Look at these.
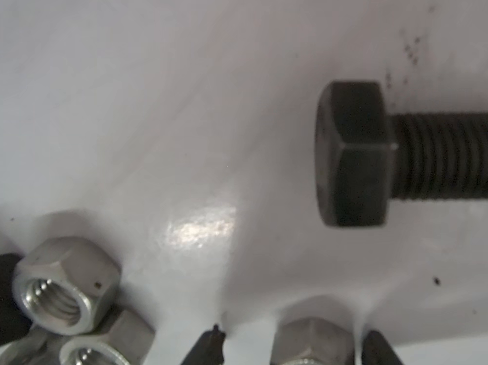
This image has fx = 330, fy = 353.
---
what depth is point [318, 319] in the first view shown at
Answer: 0.096 meters from the camera.
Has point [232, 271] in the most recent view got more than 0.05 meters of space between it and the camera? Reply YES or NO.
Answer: YES
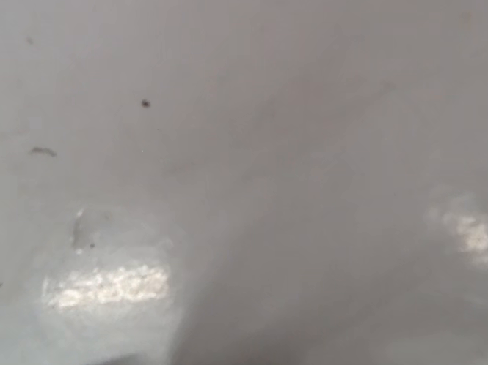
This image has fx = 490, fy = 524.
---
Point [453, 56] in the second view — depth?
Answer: The camera is 0.071 meters from point [453, 56] in the second view.
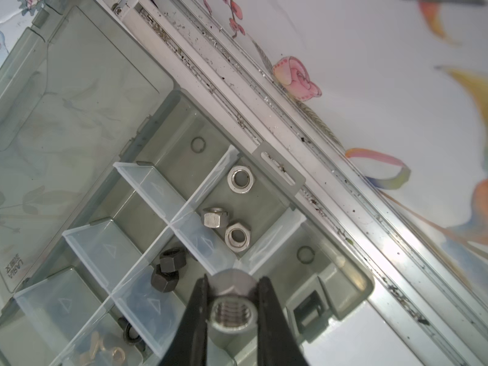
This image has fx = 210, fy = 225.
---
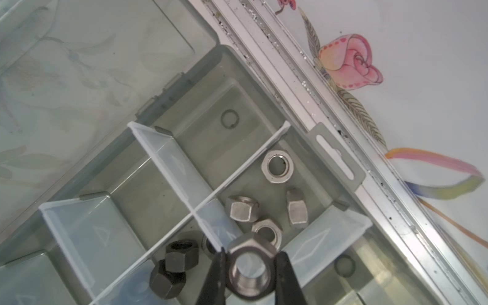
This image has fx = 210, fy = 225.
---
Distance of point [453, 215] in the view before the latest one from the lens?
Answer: 0.153 meters or so.
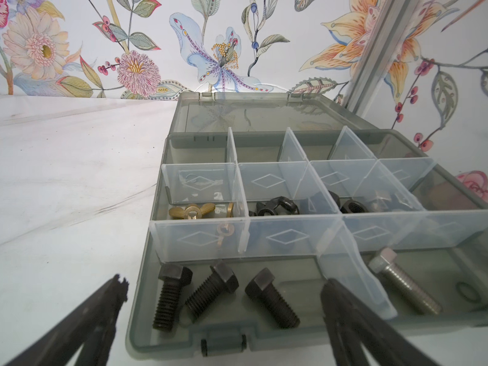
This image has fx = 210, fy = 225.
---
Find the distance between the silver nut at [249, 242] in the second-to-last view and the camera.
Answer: 0.090 meters or so.
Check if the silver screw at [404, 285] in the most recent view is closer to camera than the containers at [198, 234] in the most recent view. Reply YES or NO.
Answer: NO
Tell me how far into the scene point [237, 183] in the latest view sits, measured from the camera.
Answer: About 0.184 meters from the camera.
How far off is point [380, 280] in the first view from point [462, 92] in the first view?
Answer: Somewhere around 0.049 meters.
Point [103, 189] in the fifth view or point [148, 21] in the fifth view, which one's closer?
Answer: Pretty sure it's point [103, 189] in the fifth view.
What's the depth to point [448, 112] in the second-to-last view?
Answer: The camera is 0.116 meters from point [448, 112] in the second-to-last view.
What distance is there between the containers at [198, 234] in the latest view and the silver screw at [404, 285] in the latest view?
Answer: About 0.170 meters, straight-line.
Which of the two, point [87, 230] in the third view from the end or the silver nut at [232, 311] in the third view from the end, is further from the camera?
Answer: Point [87, 230] in the third view from the end, it's more distant.
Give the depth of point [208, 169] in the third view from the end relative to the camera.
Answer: Around 0.201 meters.
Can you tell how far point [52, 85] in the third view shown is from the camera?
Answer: About 0.213 meters.
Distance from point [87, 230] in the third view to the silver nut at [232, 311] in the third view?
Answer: Straight line: 0.164 meters.
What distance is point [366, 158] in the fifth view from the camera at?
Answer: The depth is 0.235 meters.
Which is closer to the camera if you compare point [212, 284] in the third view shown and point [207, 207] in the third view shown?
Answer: Point [212, 284] in the third view shown, I think.
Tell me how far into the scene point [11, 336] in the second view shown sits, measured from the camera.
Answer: Maybe 0.100 meters.
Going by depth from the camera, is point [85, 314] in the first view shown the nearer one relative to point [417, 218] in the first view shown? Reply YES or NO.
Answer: NO
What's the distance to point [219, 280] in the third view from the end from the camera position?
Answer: Around 0.088 meters.
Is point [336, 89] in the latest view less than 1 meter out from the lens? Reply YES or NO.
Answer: YES
